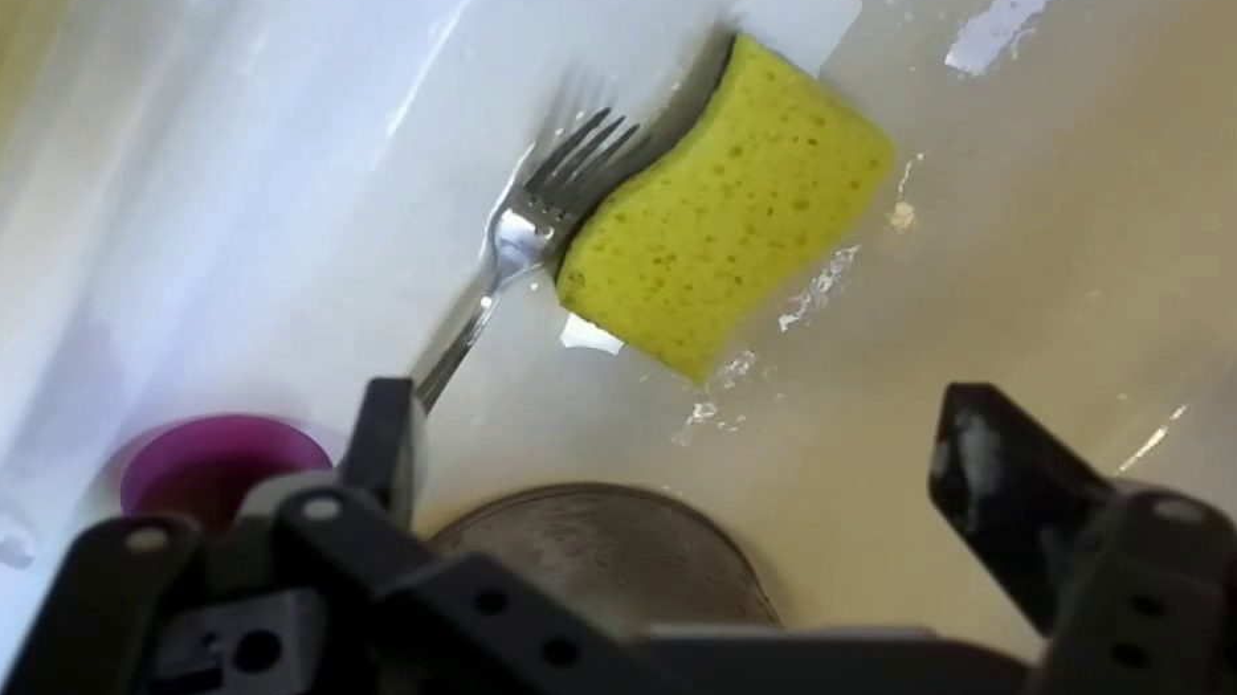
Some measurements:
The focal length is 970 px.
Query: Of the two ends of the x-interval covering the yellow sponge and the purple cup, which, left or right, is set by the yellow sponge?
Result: Right.
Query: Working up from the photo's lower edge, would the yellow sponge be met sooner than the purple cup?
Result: No.
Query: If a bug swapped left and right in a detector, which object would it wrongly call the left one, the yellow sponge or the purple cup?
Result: The yellow sponge.
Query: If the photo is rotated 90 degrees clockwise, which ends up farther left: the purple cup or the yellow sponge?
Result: The purple cup.
